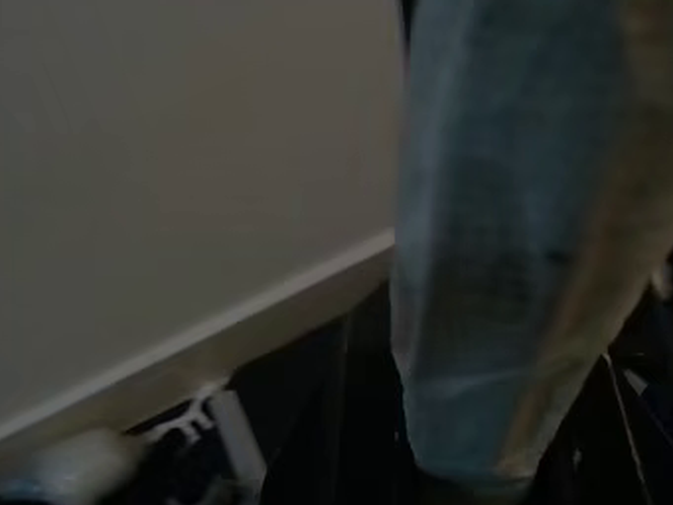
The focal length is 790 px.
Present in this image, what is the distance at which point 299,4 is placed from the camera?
20.22 inches

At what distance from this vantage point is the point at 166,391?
0.723 metres

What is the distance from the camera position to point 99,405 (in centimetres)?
69.3

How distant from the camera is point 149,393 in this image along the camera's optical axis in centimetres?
71.3

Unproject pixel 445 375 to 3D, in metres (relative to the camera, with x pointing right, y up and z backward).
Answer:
(0.008, -0.009, -0.060)

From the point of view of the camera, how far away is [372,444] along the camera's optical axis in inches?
2.75

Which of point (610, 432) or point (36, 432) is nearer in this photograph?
point (610, 432)

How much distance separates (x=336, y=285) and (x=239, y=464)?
0.177 metres

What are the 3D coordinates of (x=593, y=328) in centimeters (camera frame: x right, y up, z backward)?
(1.8, -0.5, -5.6)

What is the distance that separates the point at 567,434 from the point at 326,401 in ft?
0.074

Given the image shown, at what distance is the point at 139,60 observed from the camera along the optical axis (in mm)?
492

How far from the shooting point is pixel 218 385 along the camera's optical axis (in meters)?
0.739

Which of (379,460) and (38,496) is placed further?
(38,496)

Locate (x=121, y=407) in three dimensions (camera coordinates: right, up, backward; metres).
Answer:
(-0.184, -0.133, -0.708)

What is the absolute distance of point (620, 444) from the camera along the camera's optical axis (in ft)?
0.231

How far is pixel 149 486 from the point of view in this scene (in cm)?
68.6

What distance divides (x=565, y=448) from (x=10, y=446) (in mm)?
683

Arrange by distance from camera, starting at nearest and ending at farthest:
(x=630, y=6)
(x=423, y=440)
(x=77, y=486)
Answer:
(x=630, y=6)
(x=423, y=440)
(x=77, y=486)

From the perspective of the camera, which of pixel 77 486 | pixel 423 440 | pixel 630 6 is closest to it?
pixel 630 6

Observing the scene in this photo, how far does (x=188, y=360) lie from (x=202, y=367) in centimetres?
2.1

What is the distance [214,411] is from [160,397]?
4.8 cm

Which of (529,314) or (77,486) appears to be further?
(77,486)
